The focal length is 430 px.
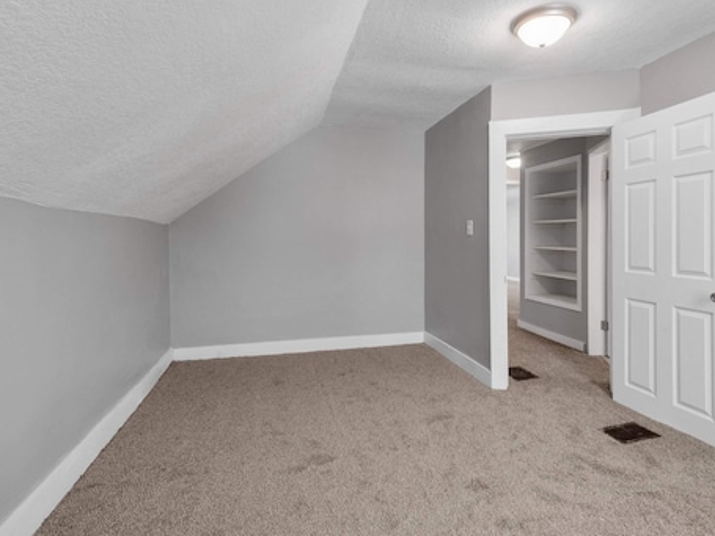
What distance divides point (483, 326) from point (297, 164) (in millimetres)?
2343

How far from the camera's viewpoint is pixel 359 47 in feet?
8.18

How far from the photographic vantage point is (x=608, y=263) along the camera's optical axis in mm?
3977

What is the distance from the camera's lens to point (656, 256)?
2499mm

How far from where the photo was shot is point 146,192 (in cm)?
268

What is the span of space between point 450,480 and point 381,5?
2.28 metres

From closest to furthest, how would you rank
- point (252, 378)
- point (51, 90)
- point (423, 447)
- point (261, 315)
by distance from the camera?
1. point (51, 90)
2. point (423, 447)
3. point (252, 378)
4. point (261, 315)

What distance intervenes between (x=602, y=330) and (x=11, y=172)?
442 centimetres

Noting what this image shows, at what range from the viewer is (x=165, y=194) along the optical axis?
3.00 meters

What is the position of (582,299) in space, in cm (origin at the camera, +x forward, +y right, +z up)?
(426, 230, -31)

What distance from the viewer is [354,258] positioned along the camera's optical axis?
4446 millimetres

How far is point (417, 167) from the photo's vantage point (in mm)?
4472

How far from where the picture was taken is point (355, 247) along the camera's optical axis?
14.6 ft

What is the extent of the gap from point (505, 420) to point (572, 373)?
4.10 ft

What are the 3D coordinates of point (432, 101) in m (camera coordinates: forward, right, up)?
(3.45, 0.63, 1.38)

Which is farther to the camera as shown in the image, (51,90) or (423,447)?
(423,447)

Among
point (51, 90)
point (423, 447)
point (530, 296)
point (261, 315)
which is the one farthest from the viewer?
point (530, 296)

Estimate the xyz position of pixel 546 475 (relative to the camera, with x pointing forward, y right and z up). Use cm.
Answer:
(203, 90, -97)

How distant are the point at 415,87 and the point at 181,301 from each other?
2848 mm

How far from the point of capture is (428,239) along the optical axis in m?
4.46

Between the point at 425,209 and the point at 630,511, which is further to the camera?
the point at 425,209

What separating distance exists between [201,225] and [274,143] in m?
1.05

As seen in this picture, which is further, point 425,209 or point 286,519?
point 425,209
